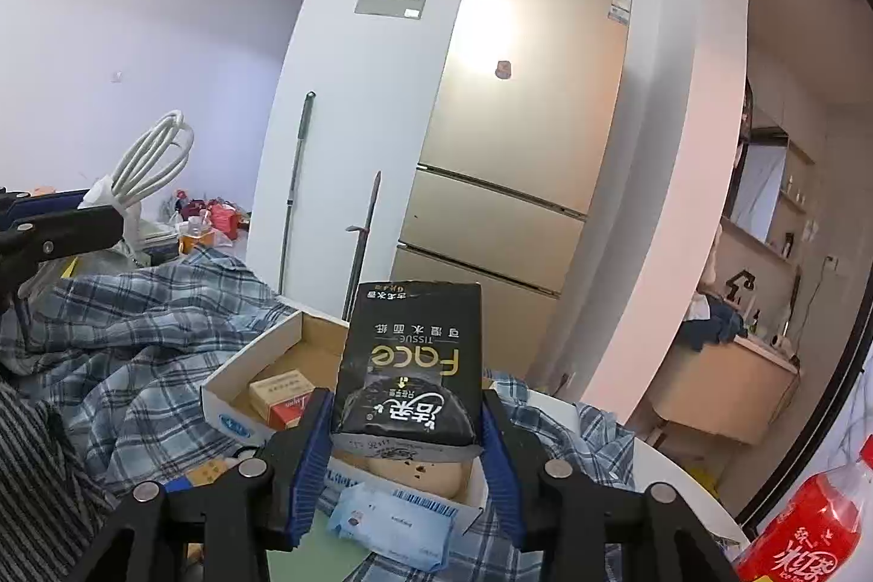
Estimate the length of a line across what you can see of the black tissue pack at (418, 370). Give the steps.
Physical size ≈ 4.5 cm
Endpoints: (340, 367), (481, 374)
Size in the image = √((481 − 340)² + (374 − 367)²) = 141 px
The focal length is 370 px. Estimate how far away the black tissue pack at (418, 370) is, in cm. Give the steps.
Distance from the camera = focal length × physical size / size in the image = 370 × 4.5 / 141 = 11.8 cm
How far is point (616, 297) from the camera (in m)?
1.165
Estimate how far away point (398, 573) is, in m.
0.203
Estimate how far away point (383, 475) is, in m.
0.266
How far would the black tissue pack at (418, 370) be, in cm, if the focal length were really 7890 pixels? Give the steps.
Distance from the camera = focal length × physical size / size in the image = 7890 × 4.5 / 141 = 251.8 cm
